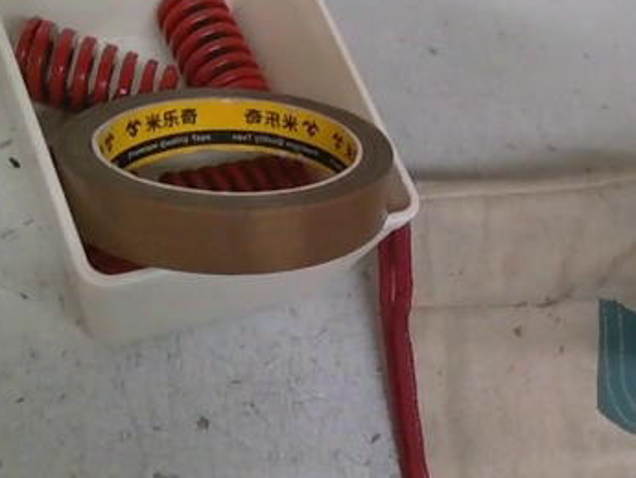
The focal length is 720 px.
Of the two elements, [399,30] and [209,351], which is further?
[399,30]

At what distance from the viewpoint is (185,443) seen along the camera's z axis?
0.25 meters

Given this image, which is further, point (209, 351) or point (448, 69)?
point (448, 69)

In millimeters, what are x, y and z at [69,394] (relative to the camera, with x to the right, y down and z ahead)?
(-83, 52, 251)

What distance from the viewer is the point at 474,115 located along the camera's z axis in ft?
1.22

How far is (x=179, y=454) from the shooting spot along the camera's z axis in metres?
0.25

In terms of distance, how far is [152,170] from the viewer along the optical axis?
26.2cm

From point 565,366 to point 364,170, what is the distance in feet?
0.42

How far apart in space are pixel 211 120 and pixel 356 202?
8.2 cm

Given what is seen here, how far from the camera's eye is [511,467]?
272 mm

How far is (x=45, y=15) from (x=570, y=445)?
0.27 m

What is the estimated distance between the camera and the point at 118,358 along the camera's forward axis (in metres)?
0.26

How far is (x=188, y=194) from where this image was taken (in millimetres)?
195

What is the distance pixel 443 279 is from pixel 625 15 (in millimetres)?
272

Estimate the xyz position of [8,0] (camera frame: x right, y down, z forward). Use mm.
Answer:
(-110, -85, 291)

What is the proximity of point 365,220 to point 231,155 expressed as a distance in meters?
0.08

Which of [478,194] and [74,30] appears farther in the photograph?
[74,30]

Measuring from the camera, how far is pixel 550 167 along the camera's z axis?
0.37 metres

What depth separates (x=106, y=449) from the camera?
24.5cm

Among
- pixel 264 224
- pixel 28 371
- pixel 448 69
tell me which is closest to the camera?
pixel 264 224

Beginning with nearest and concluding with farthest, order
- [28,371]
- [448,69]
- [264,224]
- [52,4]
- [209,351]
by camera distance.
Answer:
1. [264,224]
2. [28,371]
3. [209,351]
4. [52,4]
5. [448,69]

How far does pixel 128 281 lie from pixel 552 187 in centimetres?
16.7

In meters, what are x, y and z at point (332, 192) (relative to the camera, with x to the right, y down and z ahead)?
(0.005, -0.012, 0.204)
